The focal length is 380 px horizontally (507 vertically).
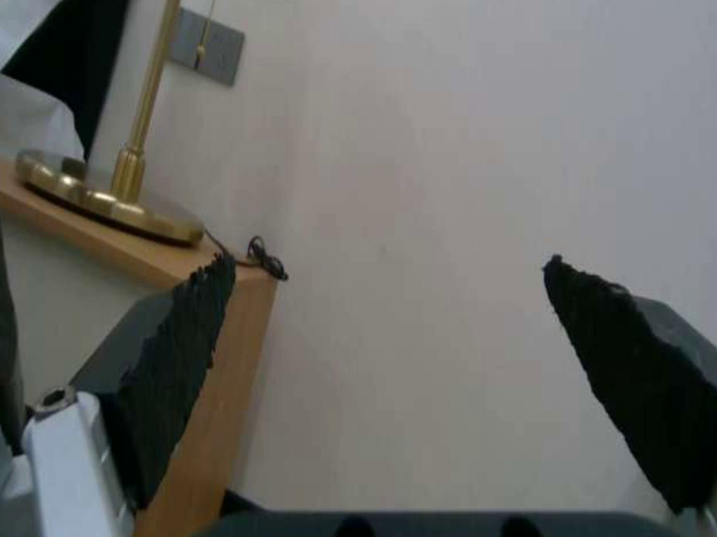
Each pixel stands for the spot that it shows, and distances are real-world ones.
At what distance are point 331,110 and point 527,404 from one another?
0.621 metres

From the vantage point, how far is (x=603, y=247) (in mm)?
767

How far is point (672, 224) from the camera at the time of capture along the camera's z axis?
2.496ft

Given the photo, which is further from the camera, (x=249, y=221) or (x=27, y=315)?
(x=249, y=221)

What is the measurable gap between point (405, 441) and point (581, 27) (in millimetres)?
748

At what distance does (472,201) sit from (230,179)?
517 mm

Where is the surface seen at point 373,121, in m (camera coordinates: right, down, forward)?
(0.031, -0.233, 0.791)

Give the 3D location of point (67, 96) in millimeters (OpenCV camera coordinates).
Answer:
(-591, -263, 752)

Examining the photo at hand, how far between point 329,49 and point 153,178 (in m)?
0.436

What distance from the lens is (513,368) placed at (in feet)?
2.544

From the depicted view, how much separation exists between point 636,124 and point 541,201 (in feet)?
0.751

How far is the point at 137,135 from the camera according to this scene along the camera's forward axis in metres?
0.542

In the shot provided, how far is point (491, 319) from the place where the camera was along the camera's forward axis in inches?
30.63

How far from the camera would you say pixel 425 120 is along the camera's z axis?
30.92 inches

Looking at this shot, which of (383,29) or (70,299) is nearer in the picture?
(70,299)

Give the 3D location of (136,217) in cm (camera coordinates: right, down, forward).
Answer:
(-27.7, -4.7, 46.0)

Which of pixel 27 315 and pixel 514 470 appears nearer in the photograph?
pixel 27 315

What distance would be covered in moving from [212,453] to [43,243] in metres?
0.325

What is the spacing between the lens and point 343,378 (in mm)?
796

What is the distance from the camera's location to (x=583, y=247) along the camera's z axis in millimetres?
769

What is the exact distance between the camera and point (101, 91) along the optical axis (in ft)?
2.620
